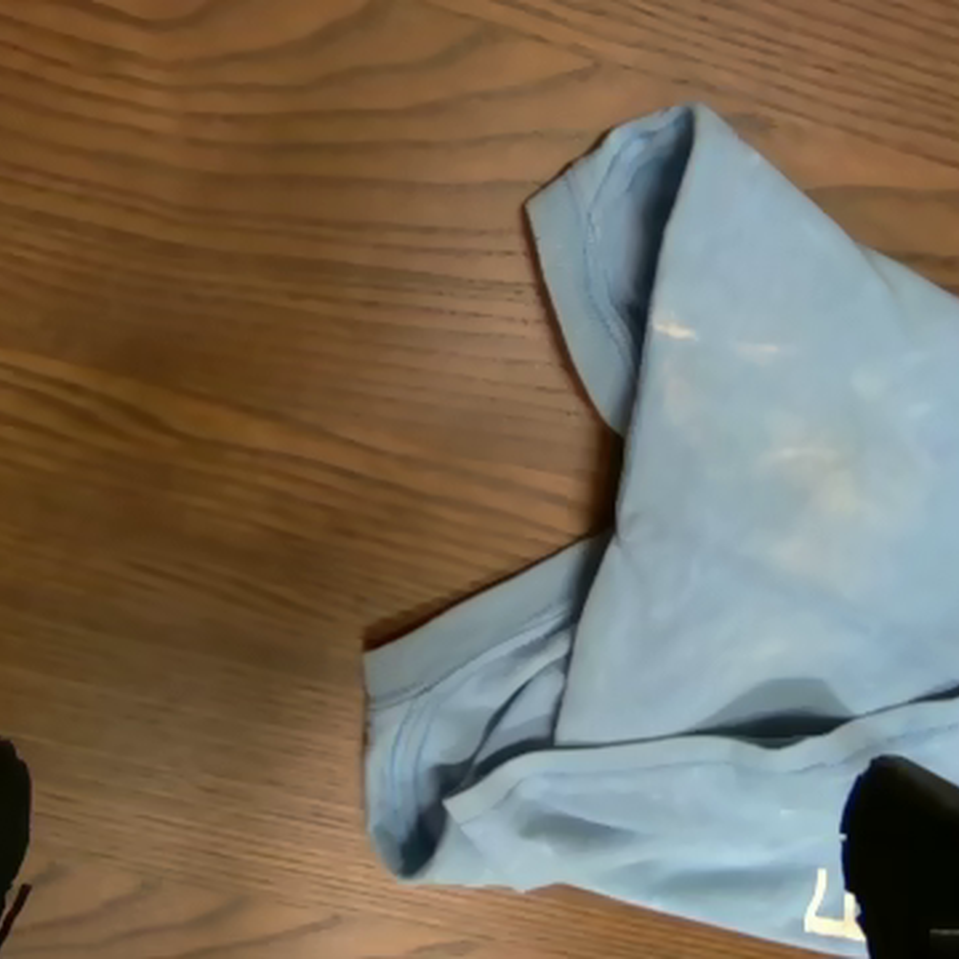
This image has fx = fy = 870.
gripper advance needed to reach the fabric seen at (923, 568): 6.1 in.
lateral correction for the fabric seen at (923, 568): Right.
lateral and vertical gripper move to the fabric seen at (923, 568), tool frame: 5.8 in right, 2.7 in down.
